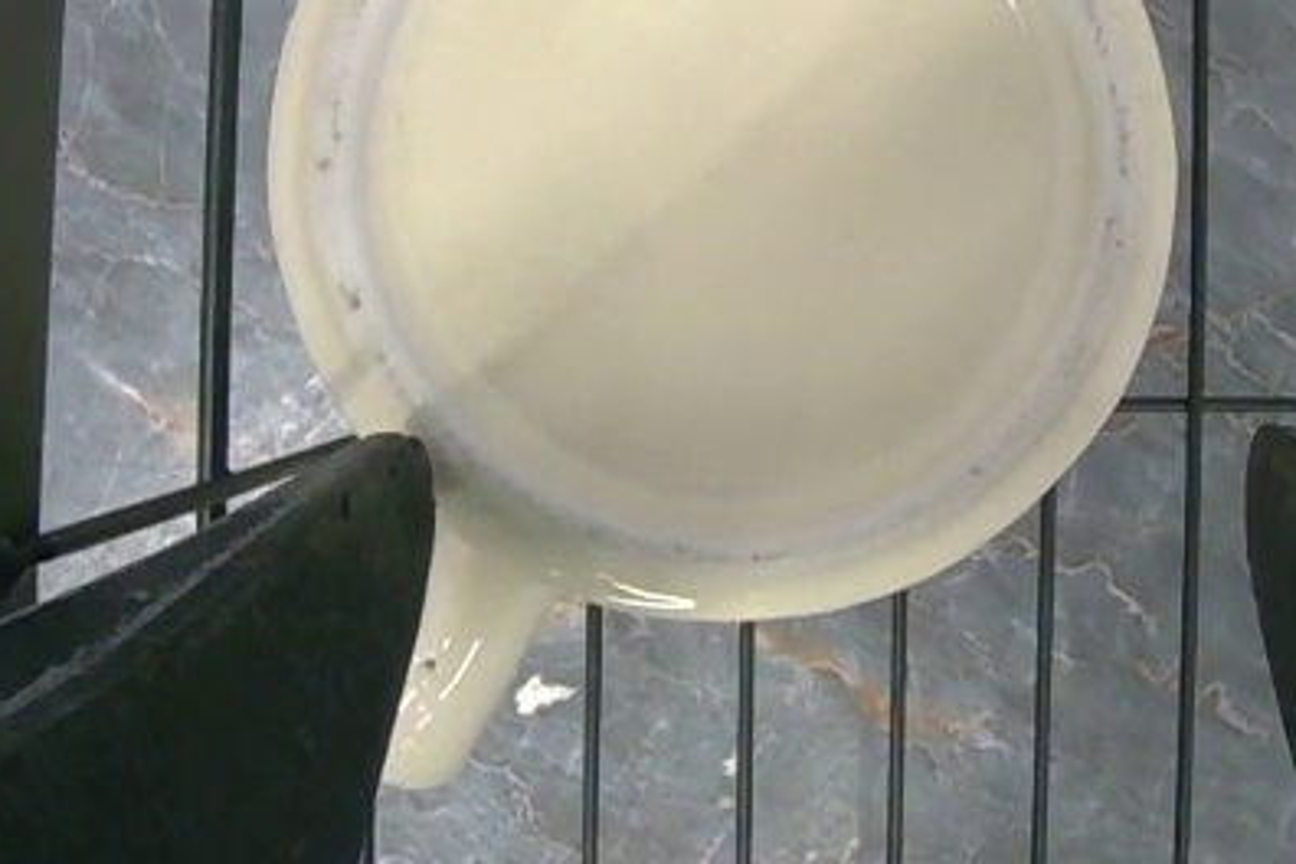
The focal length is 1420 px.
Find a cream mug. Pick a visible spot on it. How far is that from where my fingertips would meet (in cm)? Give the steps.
Where the fingertips would meet: pixel (831, 470), depth ≈ 14.9 cm
Cream mug: pixel (728, 126), depth ≈ 15.0 cm
Forward = object depth - fingertip depth = 15.0 - 14.9 = 0.1 cm
Right of the fingertips ≈ -1.1 cm
Down from the fingertips ≈ -3.6 cm
Distance = sqrt(forward^2 + right^2 + down^2) = sqrt(0.1^2 + (-1.1)^2 + (-3.6)^2) = 3.8 cm
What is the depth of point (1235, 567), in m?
0.28
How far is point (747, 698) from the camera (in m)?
0.27
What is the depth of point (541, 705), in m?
0.26
